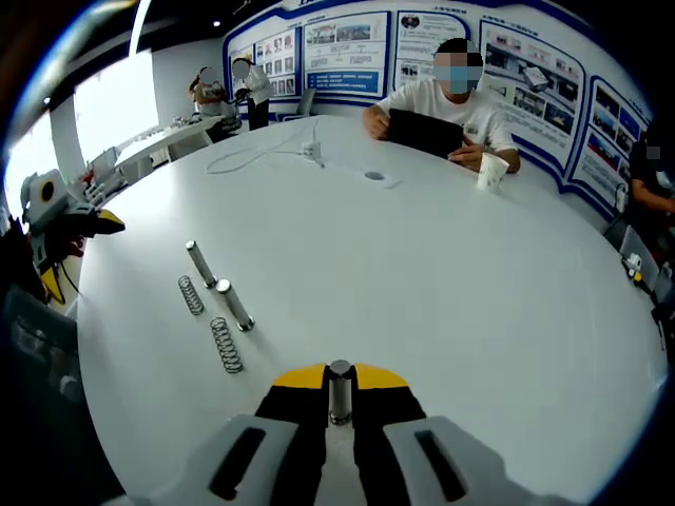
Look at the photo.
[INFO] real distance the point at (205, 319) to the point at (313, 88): 115.6 inches
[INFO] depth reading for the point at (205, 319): 7.3 inches
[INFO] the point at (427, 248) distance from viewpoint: 10.5 inches
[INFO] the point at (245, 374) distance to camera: 6.0 inches
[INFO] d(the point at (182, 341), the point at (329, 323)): 5.8 inches
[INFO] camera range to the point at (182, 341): 6.5 inches
